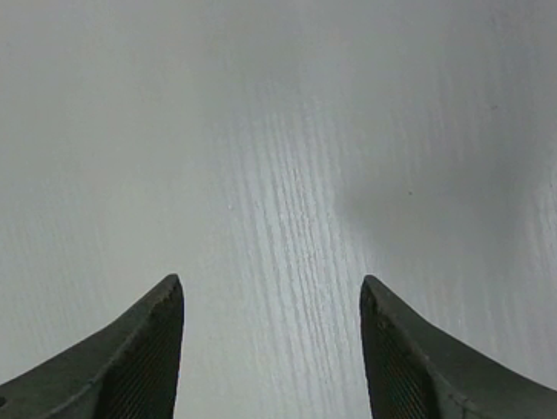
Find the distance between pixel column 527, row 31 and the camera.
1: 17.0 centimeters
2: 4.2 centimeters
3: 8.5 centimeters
1: 17.0 centimeters
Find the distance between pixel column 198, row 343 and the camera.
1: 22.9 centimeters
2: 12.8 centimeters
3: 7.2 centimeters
1: 22.9 centimeters
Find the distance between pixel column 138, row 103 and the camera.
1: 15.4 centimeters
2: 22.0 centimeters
2: 22.0 centimeters
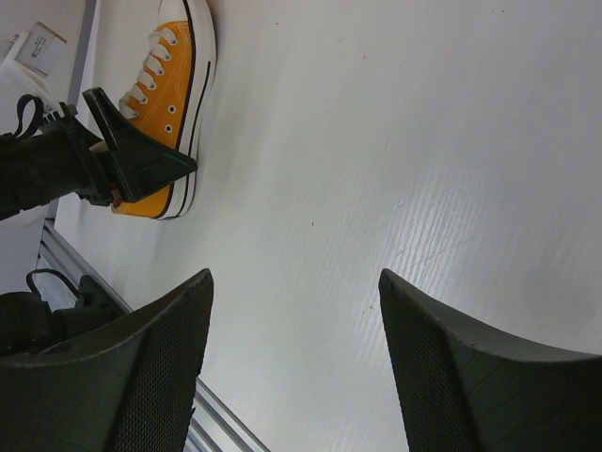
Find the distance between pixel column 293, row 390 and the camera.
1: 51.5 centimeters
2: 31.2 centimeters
2: 31.2 centimeters
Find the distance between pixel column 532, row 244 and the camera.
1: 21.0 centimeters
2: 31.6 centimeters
1: 21.0 centimeters
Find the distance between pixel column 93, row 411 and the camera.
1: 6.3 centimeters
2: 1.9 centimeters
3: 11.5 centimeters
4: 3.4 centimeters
1: 6.3 centimeters
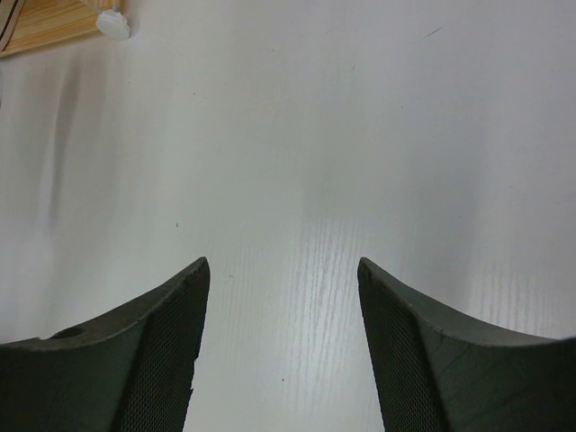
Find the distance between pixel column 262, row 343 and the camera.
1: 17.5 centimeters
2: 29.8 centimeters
2: 29.8 centimeters
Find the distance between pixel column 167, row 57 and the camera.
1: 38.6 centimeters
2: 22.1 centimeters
1: 38.6 centimeters
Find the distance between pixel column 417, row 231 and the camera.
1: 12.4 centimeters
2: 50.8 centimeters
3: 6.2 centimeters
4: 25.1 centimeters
4: 25.1 centimeters
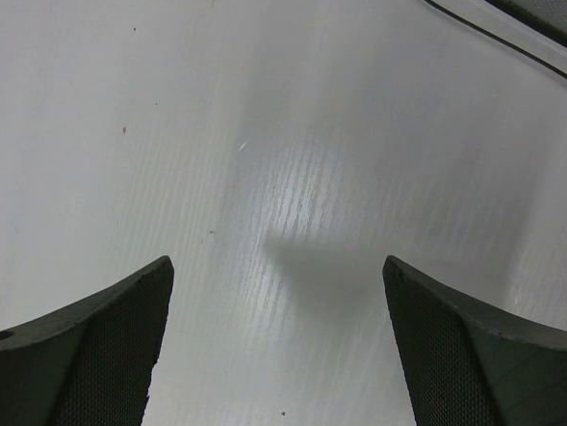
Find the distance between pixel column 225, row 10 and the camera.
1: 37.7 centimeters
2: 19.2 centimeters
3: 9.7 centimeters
2: 19.2 centimeters
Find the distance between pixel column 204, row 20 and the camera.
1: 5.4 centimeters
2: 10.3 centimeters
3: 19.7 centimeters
3: 19.7 centimeters
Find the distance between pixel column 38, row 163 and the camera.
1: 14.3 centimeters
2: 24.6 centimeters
2: 24.6 centimeters
